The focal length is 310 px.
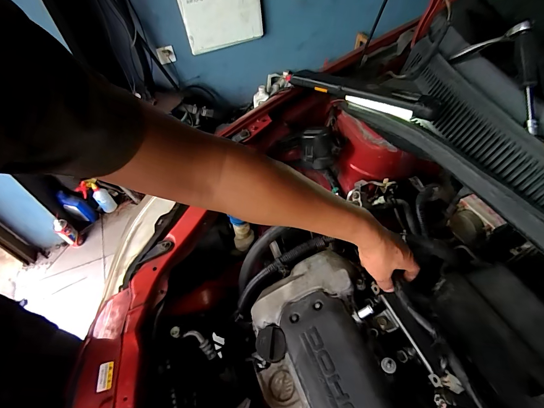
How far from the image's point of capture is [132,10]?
1410 mm

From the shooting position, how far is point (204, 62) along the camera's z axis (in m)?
1.72

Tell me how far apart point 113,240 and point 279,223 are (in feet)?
5.00

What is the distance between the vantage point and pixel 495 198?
423mm

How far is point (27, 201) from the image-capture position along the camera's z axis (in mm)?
1350

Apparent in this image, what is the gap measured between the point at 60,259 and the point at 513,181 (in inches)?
72.62

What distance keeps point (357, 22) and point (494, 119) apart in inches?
55.54

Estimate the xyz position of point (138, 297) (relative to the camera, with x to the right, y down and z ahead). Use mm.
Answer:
(-241, 169, 553)

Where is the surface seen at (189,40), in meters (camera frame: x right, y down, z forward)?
(-0.435, -0.858, 1.611)

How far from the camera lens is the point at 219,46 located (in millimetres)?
1670

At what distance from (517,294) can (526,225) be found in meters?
0.10

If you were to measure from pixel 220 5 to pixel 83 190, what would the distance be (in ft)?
3.67

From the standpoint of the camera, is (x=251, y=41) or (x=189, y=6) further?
(x=251, y=41)

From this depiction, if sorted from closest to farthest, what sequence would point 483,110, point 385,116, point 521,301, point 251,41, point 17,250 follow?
1. point 521,301
2. point 483,110
3. point 385,116
4. point 17,250
5. point 251,41

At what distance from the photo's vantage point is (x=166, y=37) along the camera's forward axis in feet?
5.14

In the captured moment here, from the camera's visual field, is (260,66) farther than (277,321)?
Yes

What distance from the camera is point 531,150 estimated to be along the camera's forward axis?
41.7 cm

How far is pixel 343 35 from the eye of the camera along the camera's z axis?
170.2 centimetres

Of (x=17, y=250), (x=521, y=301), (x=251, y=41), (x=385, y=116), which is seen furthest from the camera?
(x=251, y=41)

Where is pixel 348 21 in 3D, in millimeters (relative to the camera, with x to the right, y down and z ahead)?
(400, -960, 1612)

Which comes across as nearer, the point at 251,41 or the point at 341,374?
the point at 341,374

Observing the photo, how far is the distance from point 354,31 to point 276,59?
47.3 centimetres

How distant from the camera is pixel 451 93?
0.52 meters
